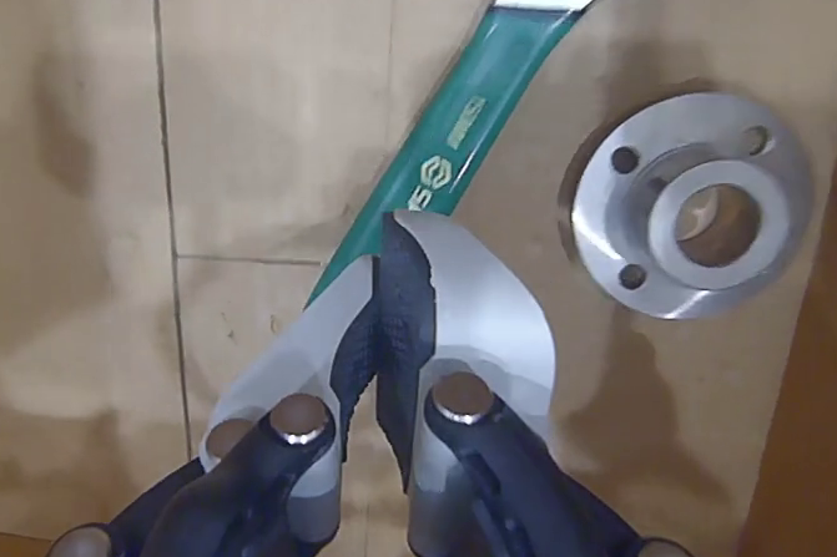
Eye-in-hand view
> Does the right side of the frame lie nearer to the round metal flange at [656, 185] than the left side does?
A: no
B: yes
B
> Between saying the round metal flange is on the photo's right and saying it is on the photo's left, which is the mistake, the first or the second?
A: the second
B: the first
A
